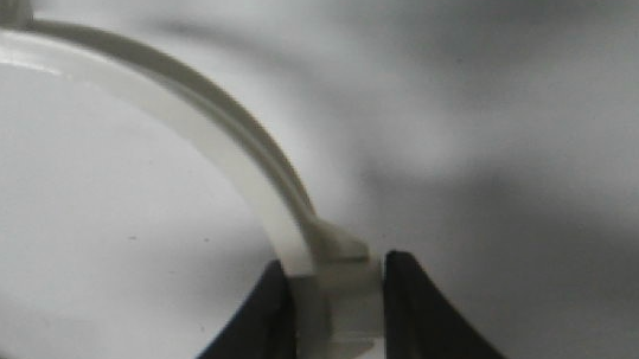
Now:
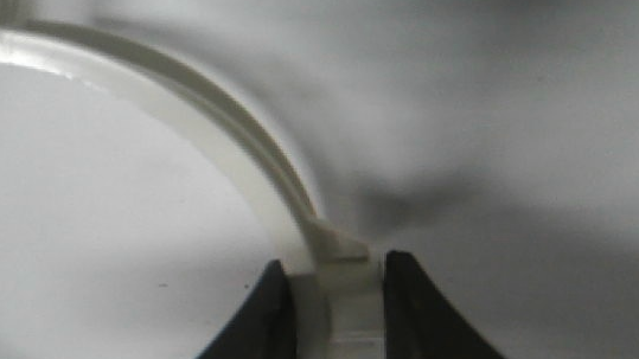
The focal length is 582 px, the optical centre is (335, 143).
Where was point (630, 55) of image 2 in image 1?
[530, 41]
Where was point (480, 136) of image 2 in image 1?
[405, 110]
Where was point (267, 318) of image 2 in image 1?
on the gripper
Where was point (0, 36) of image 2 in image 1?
moved
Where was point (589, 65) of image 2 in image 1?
[497, 49]
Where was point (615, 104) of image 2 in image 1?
[519, 84]
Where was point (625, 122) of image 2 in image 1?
[528, 99]
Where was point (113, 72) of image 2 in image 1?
moved
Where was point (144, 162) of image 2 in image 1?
[116, 128]
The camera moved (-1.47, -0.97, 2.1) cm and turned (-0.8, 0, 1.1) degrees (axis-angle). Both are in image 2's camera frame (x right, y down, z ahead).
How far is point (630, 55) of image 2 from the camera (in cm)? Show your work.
Match in image 1: (530, 41)
Lens distortion: small
Without the rotation = (530, 41) rotated by (0.8, 0, -1.1) degrees = (528, 29)
Parallax in x = 528 − 630 = -102 px
Pixels from centre = 528 − 335 = 193 px
Depth = (focal length × move right − pixels from centre × move ahead) ÷ parallax = (582 × (-1.47) − 193 × 2.1) ÷ (-102) = (-855.54 − 405.3) ÷ (-102) = -1260.84 ÷ (-102) = 12.4 cm
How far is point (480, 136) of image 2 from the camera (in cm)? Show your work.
Match in image 1: (405, 110)
Lens distortion: small
Without the rotation = (405, 110) rotated by (0.8, 0, -1.1) degrees = (404, 101)
Parallax in x = 404 − 480 = -76 px
Pixels from centre = 404 − 335 = 69 px
Depth = (focal length × move right − pixels from centre × move ahead) ÷ parallax = (582 × (-1.47) − 69 × 2.1) ÷ (-76) = (-855.54 − 144.9) ÷ (-76) = -1000.44 ÷ (-76) = 13.2 cm
